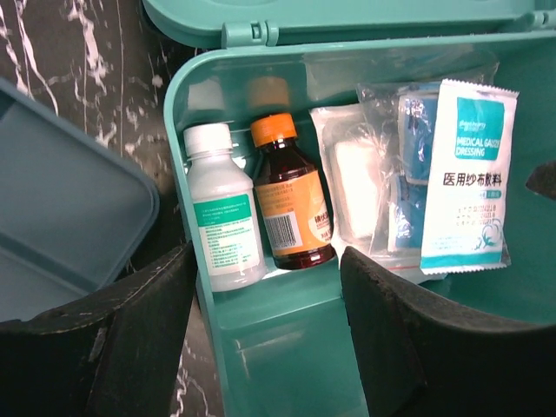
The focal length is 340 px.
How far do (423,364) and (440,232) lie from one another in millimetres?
133

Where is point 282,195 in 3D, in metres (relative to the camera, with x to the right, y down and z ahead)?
(0.007, -0.010, 0.208)

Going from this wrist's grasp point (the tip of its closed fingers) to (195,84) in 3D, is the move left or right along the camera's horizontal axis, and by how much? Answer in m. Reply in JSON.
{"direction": "left", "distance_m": 0.029}

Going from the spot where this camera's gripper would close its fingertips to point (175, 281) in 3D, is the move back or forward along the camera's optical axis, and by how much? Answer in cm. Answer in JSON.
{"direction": "back", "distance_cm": 3.3}

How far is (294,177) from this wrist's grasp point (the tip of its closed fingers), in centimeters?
7.0

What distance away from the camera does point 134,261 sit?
0.227 metres

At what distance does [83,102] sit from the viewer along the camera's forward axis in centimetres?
21.5

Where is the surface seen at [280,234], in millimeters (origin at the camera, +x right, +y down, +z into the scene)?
(5, 15, 215)

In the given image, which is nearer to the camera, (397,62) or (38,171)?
(397,62)

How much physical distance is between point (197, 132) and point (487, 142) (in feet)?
0.529

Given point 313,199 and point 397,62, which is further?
point 313,199

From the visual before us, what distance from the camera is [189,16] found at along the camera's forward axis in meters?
0.125

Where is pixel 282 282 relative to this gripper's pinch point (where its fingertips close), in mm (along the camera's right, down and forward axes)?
(10, 34, 103)

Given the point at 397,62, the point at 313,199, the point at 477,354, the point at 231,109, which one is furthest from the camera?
the point at 313,199

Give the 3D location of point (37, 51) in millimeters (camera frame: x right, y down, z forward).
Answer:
(-144, -98, 207)

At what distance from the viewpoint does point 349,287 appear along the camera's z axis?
0.431 feet

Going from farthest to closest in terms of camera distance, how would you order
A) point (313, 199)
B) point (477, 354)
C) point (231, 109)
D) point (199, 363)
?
1. point (199, 363)
2. point (313, 199)
3. point (231, 109)
4. point (477, 354)

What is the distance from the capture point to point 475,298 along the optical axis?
23.0 centimetres

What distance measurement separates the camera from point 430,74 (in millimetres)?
186

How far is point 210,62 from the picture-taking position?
12.0cm

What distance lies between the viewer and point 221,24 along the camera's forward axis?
12.5cm

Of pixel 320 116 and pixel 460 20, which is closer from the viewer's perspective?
pixel 460 20

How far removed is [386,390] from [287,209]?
131 millimetres

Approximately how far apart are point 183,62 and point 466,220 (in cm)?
20.4

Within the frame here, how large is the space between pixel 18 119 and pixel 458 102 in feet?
0.827

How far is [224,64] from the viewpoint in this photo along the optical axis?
0.124 meters

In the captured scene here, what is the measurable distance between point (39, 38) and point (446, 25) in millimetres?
233
